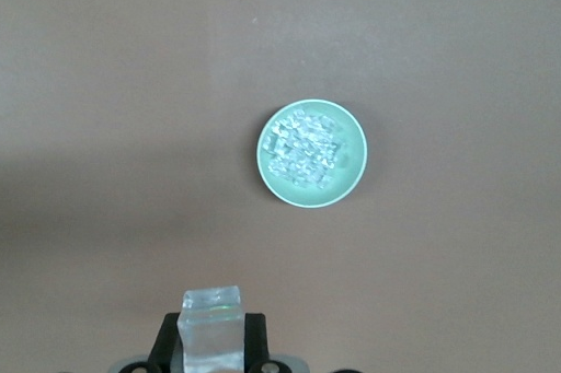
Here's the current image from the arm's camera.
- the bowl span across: 5 inches
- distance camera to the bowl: 22 inches
